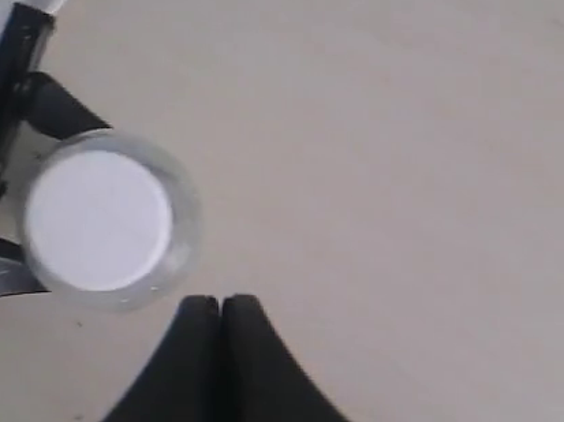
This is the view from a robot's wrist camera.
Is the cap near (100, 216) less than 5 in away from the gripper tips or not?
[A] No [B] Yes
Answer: [B] Yes
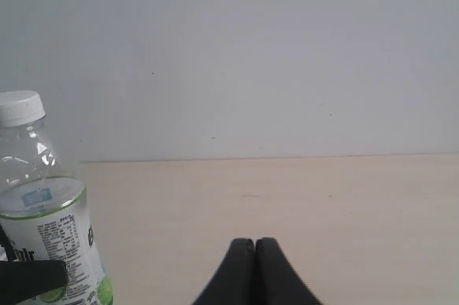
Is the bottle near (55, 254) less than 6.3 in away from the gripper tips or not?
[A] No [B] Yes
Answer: [A] No
